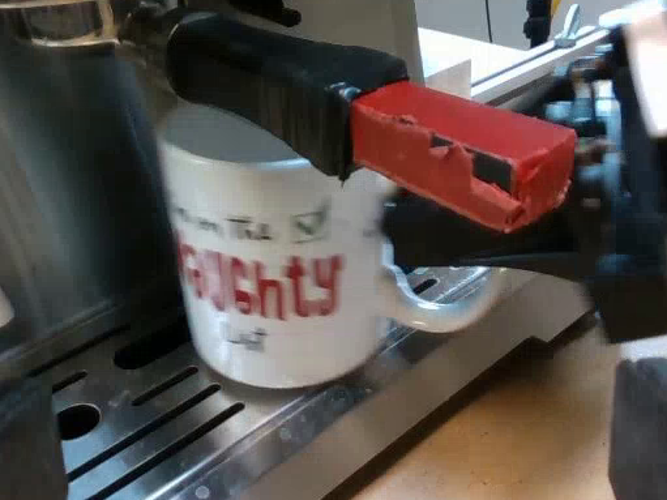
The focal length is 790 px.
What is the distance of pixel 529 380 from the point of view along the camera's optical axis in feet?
1.244

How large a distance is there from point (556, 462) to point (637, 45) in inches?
7.20

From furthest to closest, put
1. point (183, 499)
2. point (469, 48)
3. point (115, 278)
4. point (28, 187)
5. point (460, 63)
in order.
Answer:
point (469, 48) → point (460, 63) → point (115, 278) → point (28, 187) → point (183, 499)

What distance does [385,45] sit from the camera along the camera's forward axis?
0.414 metres

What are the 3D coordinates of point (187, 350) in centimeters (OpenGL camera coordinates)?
(-6.1, -4.2, -33.0)

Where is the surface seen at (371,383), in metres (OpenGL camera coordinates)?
(0.015, -0.053, -0.314)

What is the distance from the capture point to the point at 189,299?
11.78 inches

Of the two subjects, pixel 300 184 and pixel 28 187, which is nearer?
pixel 300 184

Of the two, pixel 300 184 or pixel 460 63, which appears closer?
pixel 300 184

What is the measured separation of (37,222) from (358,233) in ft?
0.454

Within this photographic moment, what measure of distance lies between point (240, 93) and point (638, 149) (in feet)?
0.357

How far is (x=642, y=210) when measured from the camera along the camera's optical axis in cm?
20.7

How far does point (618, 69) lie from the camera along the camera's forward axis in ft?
0.778

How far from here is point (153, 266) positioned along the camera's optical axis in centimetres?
37.5

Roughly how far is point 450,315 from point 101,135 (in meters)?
0.161

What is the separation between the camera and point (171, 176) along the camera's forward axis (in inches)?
10.60

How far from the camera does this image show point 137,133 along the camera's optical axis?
341 mm

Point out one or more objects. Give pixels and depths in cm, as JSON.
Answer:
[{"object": "espresso machine", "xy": [16, 182], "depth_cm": 31.0}, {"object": "slotted metal drip tray", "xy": [186, 443], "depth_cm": 29.1}, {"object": "mug", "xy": [264, 286], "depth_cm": 27.5}]
